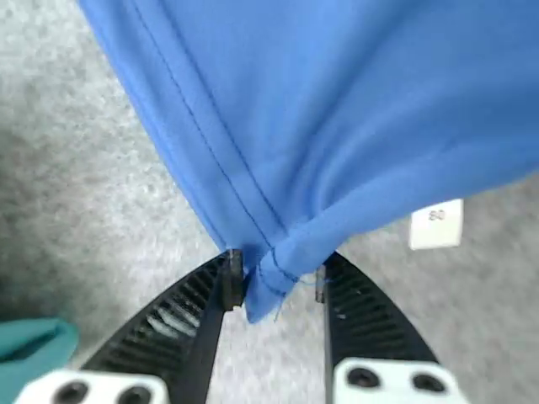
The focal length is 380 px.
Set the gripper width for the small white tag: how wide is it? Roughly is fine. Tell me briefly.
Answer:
To grasp the small white tag, the gripper must open about 2 cm.
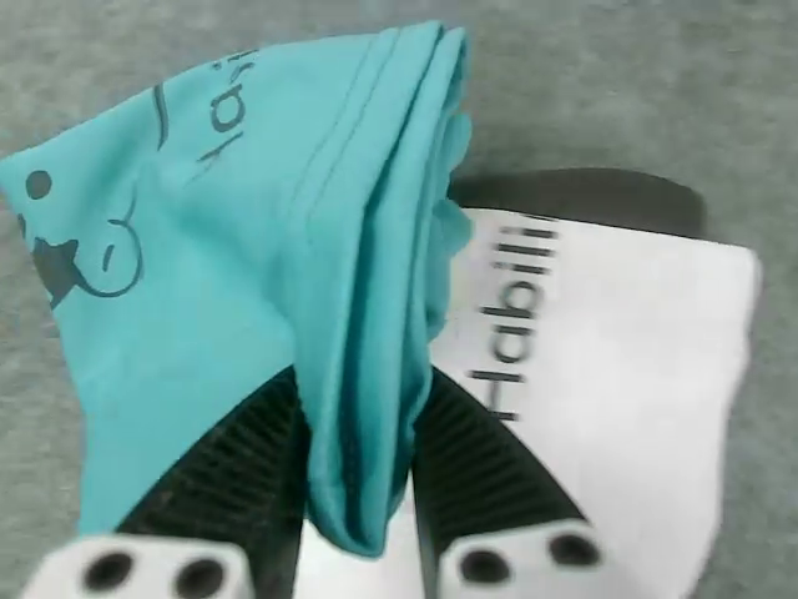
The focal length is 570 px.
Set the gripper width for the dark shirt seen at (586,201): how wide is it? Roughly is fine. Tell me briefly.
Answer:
To grasp the dark shirt seen at (586,201), the gripper must open about 2 cm.
